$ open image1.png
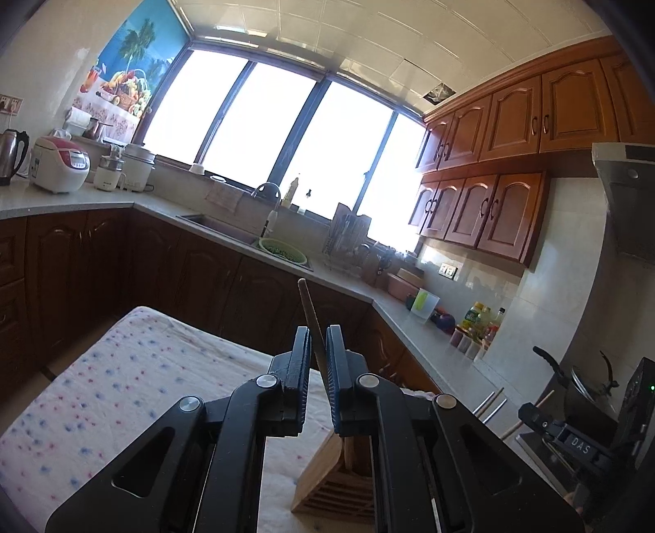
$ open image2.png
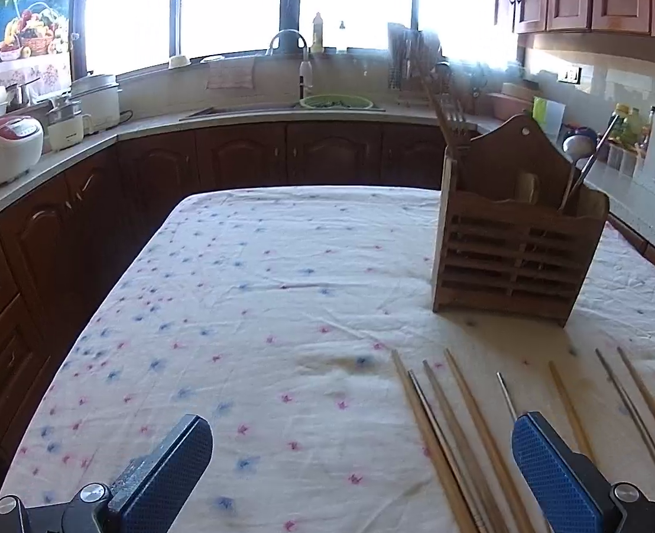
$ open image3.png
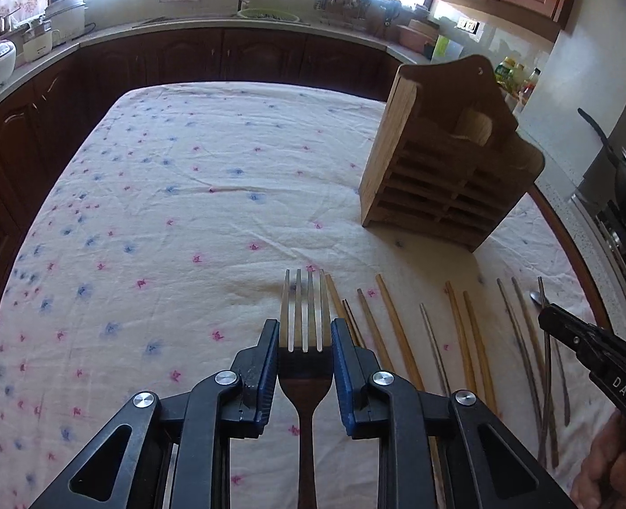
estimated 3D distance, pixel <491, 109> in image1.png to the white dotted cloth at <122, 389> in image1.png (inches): 70
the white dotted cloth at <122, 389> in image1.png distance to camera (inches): 10
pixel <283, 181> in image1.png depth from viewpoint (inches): 73
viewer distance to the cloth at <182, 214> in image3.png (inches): 9
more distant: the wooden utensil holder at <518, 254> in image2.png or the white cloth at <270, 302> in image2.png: white cloth
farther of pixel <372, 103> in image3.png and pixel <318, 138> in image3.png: pixel <372, 103> in image3.png
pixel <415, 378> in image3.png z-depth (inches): 7
